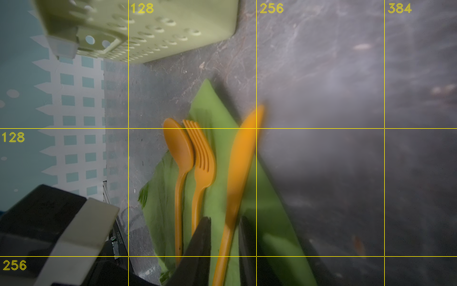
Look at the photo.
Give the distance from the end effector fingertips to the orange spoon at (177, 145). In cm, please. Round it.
7
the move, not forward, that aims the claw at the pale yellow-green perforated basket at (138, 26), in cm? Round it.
left by 5; up by 10
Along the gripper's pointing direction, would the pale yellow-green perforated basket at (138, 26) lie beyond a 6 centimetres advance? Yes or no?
No
